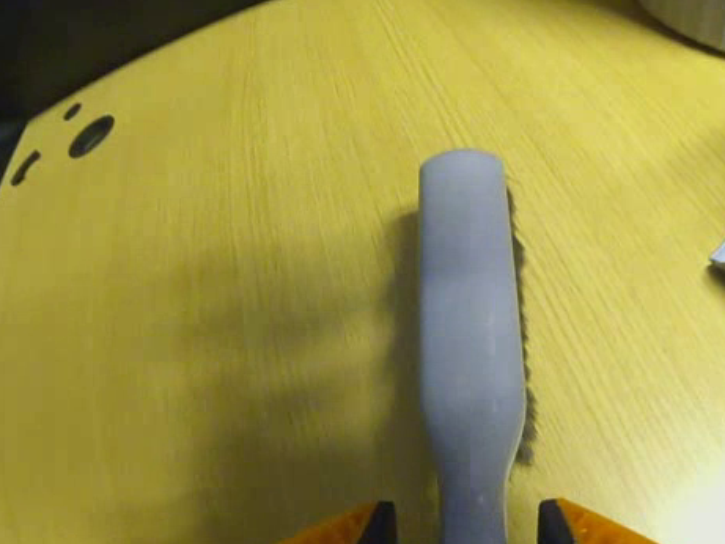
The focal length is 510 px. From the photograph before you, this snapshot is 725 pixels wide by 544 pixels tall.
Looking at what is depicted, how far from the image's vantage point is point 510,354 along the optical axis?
0.143m

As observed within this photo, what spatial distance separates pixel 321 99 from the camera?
0.976 ft

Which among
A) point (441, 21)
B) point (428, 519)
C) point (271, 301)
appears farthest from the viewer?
point (441, 21)

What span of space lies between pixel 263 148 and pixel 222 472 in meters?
0.200

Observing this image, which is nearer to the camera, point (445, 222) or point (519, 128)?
point (445, 222)

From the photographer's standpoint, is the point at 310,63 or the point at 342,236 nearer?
the point at 342,236

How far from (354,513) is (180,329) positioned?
0.491 ft

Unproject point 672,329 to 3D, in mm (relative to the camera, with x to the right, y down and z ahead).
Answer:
(118, 25, 165)

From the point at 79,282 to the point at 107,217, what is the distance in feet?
0.172

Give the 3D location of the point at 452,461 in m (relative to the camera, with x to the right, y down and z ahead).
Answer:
(0.023, 0.061, 0.131)

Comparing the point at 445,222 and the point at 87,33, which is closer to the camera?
the point at 445,222

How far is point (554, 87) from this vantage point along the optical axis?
0.250 metres

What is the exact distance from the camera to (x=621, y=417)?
157 millimetres

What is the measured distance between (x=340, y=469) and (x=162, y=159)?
0.253m

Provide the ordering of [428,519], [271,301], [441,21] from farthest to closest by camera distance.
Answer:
[441,21] → [271,301] → [428,519]

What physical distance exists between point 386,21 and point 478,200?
248 millimetres

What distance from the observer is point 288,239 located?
245 mm

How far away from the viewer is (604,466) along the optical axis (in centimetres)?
15.0

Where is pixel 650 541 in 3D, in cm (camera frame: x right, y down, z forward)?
(6.7, 7.7, 9.2)

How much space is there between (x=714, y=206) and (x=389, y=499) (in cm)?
19.9

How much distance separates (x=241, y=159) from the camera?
11.35 inches

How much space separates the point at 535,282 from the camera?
196mm

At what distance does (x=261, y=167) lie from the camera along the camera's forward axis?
0.279 meters
